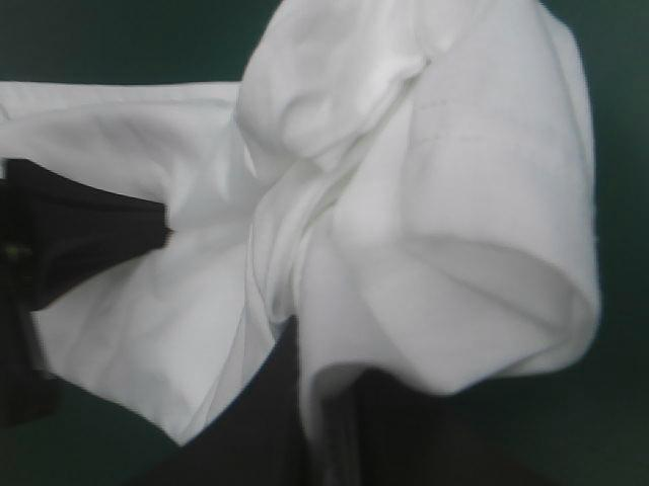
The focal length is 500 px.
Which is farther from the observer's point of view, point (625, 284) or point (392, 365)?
point (625, 284)

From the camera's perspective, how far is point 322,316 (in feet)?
0.35

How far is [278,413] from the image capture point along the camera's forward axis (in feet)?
0.25

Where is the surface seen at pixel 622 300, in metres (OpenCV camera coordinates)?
(0.090, 0.025, 0.153)

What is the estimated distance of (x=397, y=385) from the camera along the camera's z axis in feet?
0.28

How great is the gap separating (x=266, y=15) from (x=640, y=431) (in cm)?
21.7

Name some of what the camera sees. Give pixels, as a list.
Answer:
- T-shirt (426, 233)

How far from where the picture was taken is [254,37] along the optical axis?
0.787ft

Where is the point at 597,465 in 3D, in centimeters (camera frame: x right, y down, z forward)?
(8.4, 7.6, 15.6)

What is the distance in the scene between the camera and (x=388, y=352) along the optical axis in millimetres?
99

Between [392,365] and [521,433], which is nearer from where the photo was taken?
[392,365]

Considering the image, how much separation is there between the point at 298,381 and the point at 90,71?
302mm

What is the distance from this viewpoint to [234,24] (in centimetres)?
24.9

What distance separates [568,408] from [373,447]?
11.9 cm

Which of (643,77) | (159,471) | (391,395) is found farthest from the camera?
(643,77)

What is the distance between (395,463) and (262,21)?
0.22m

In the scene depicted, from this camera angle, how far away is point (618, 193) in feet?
0.50

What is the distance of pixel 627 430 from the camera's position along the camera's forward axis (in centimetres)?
15.1
